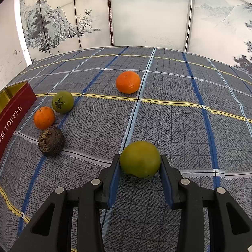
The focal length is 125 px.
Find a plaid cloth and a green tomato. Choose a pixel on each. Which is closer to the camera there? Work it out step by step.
Plaid cloth: at (181, 131), depth ~ 15.3 cm
Green tomato: at (140, 159), depth ~ 9.8 cm
Compare the depths: 9.8 < 15.3
Closer to the camera: green tomato
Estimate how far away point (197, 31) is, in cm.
50.9
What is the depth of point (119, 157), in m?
0.111
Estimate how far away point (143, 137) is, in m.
0.148
